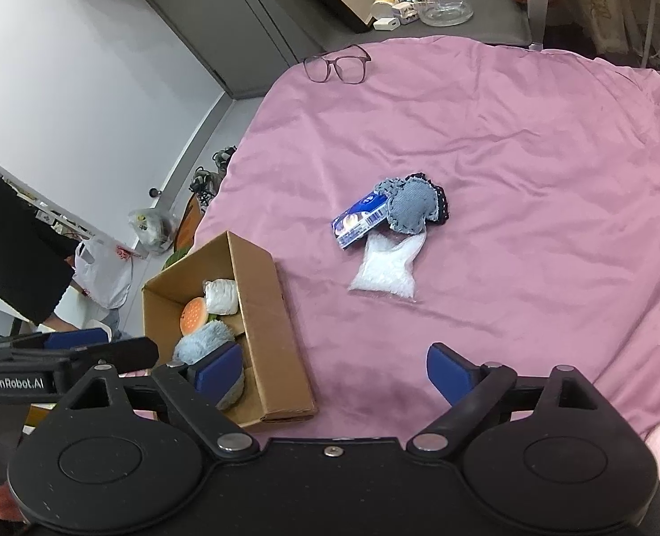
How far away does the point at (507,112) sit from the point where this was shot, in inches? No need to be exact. 14 inches.
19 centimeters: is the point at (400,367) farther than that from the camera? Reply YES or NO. YES.
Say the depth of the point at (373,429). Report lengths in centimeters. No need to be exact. 30 centimeters.
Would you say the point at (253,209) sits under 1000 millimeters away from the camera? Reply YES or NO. YES.
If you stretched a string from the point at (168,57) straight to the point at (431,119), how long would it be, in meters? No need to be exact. 1.39 meters.
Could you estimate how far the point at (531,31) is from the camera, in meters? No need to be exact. 0.43 meters.
